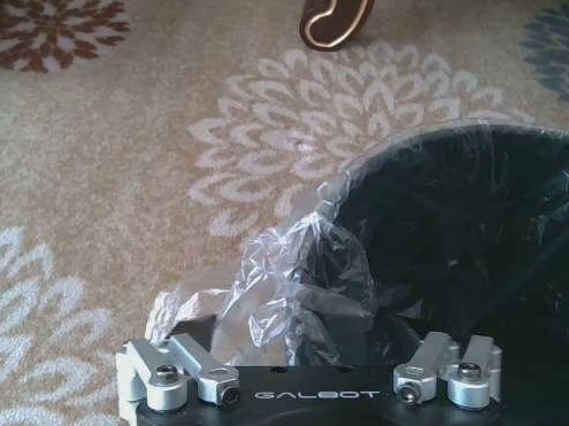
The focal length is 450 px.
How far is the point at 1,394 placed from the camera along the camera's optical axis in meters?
0.376

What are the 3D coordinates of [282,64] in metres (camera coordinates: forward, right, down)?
(0.644, -0.004, -0.209)

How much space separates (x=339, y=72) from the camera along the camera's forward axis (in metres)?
0.642

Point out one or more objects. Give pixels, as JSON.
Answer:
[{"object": "trash bin", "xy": [484, 240]}]

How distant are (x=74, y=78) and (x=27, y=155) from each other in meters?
0.138

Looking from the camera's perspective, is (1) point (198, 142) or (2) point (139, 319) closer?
(2) point (139, 319)

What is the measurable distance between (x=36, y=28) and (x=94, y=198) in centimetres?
33.5

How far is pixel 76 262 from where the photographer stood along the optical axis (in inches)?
17.76

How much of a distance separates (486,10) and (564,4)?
0.149m

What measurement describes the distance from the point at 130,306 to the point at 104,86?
319mm

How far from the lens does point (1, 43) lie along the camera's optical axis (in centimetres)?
63.1

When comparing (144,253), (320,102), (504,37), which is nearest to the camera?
(144,253)

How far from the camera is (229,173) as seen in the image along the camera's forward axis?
0.529m

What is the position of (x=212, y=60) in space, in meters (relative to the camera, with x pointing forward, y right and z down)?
(0.639, -0.102, -0.215)

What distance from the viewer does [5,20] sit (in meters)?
0.660

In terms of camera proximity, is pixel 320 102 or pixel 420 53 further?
pixel 420 53

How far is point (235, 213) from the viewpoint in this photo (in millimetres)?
498

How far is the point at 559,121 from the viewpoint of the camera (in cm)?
61.9
